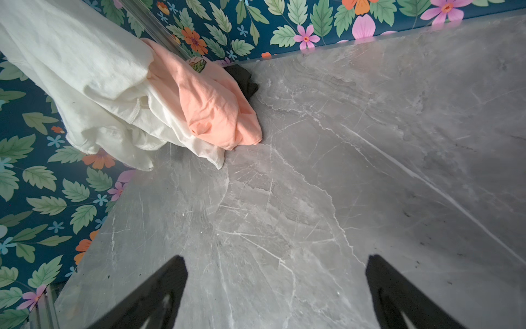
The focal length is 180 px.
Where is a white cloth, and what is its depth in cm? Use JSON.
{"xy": [79, 56], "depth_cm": 24.0}
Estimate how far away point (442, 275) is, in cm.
17.3
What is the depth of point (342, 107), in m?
0.307
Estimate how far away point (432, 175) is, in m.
0.210
